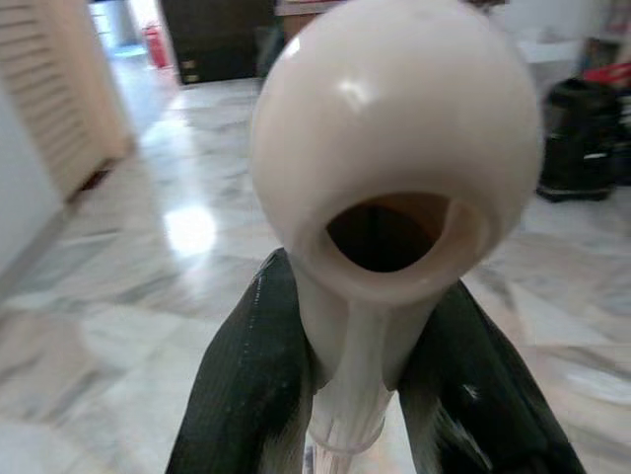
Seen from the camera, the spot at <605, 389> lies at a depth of 87.1 cm.
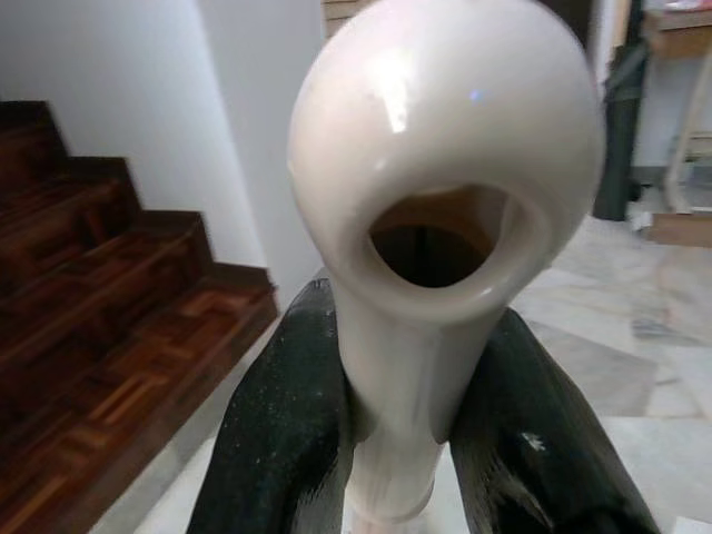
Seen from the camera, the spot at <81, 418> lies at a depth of 86.6 cm.
